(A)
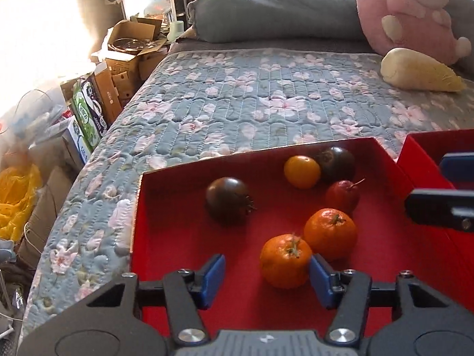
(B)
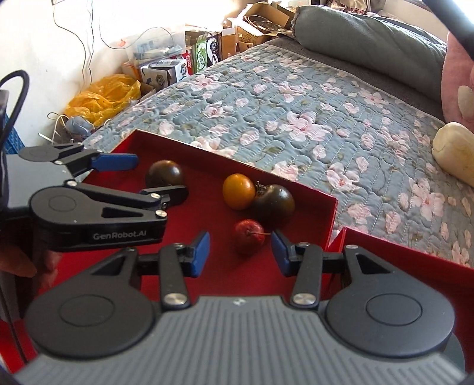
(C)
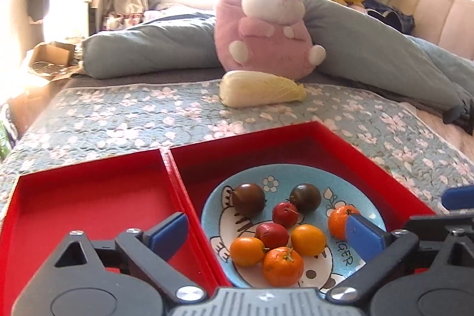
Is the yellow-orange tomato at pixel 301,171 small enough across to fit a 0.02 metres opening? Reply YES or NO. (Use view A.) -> NO.
